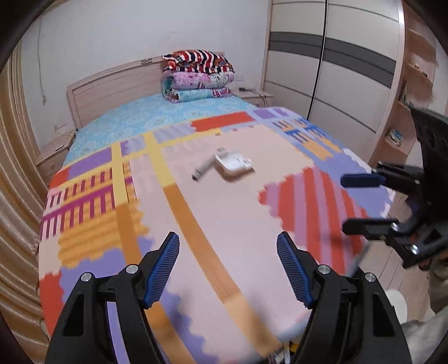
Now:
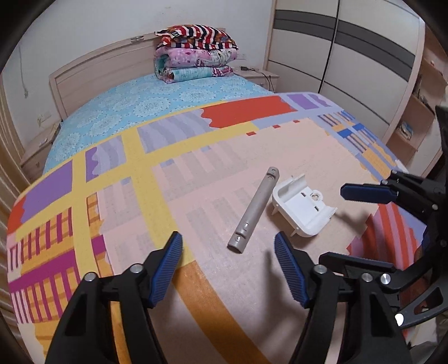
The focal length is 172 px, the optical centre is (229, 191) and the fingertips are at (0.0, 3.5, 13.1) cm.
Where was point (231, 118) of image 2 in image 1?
[208, 127]
